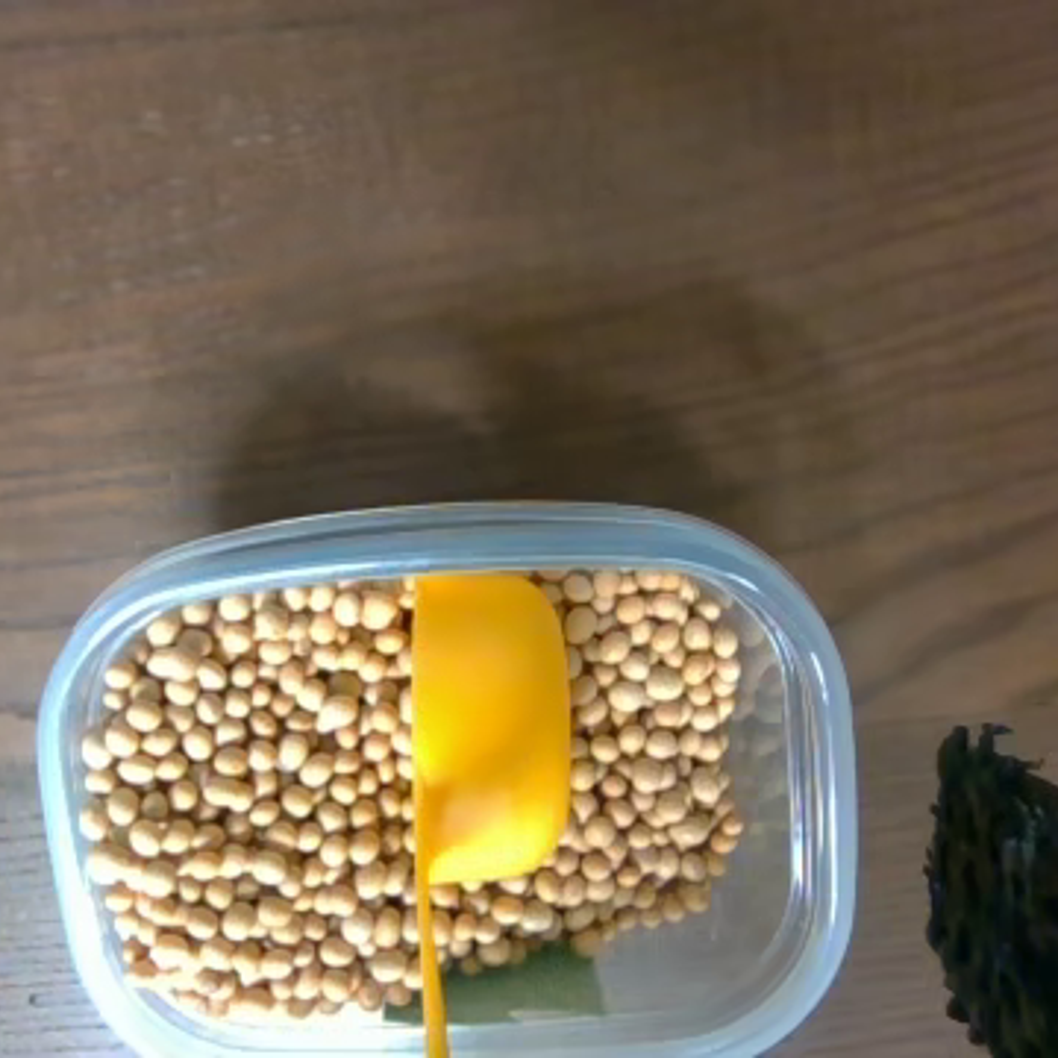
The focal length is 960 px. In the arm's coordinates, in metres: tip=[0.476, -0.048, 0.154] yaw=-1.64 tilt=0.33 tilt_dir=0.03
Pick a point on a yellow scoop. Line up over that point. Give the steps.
Yellow scoop: pixel (492, 645)
Going straight down, the gripper lands at: (440, 645)
Gap right in the picture ≈ 0.010 m
Gap up in the picture ≈ 0.000 m
Picture right, in the arm's axes = (cos(yaw), sin(yaw)) = (cos(-1.64), sin(-1.64)) = (-0.069, -0.998)
Picture up, in the arm's axes = (-sin(yaw), cos(yaw)) = (0.998, -0.069)
Move = gap right × picture right + gap up × picture up = 0.010 × (-0.069, -0.998) + 0.000 × (0.998, -0.069) = (-0.001, -0.010) m
Target = tip + move = (0.476, -0.048) + (-0.001, -0.010) = (0.475, -0.058) m
Distance to move = √((-0.001)² + (-0.010)²) = 0.010 m
Lined up before moving (within 0.02 m)? 0.010 < 0.02, so yes
